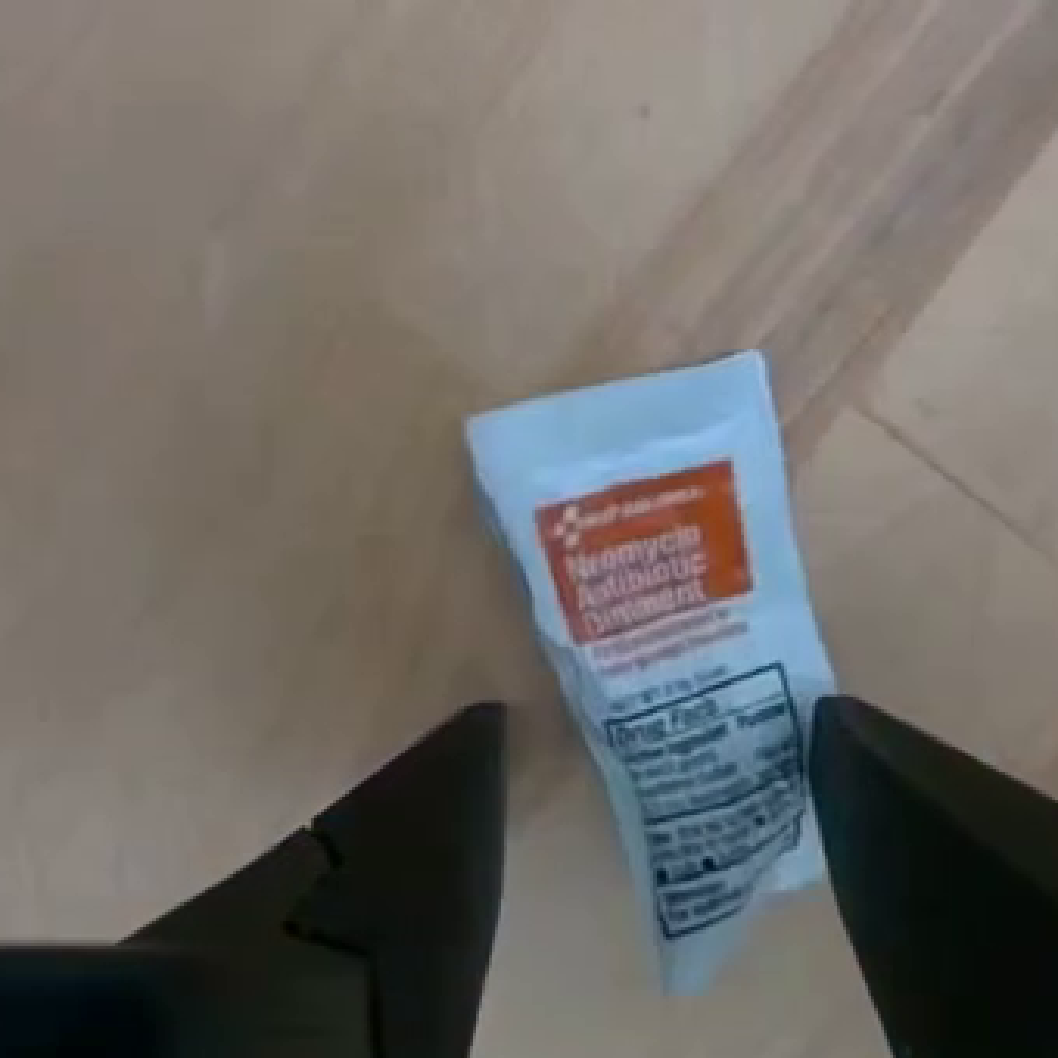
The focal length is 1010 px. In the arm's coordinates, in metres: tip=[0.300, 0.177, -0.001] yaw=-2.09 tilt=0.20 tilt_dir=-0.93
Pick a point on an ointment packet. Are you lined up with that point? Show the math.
Ointment packet: at (664, 636)
Going straight down, the gripper lands at: (654, 733)
Error right in the picture ≈ 0.002 m
Error up in the picture ≈ 0.011 m
Picture right, in the arm's axes = (cos(yaw), sin(yaw)) = (cos(-2.09), sin(-2.09)) = (-0.496, -0.868)
Picture up, in the arm's axes = (-sin(yaw), cos(yaw)) = (0.868, -0.496)
Move = error right × picture right + error up × picture up = 0.002 × (-0.496, -0.868) + 0.011 × (0.868, -0.496) = (0.009, -0.007) m
Goal = tip + move = (0.300, 0.177) + (0.009, -0.007) = (0.309, 0.170) m
Length of the move = √(0.009² + (-0.007)²) = 0.011 m
Lined up (within 0.02 m)? 0.011 < 0.02, so yes
